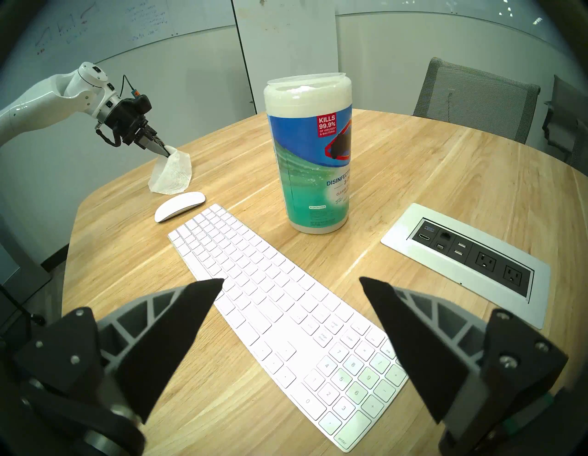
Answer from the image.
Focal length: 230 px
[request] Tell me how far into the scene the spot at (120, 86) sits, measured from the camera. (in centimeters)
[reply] 136.0 centimeters.
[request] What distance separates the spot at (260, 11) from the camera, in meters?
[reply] 1.530 meters.
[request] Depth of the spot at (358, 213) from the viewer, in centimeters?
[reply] 38.6 centimeters.
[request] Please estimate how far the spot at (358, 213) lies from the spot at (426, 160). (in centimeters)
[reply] 25.5 centimeters.
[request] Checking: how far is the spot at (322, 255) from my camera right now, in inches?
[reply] 12.9 inches.
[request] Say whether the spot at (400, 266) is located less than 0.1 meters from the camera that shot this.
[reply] Nope.
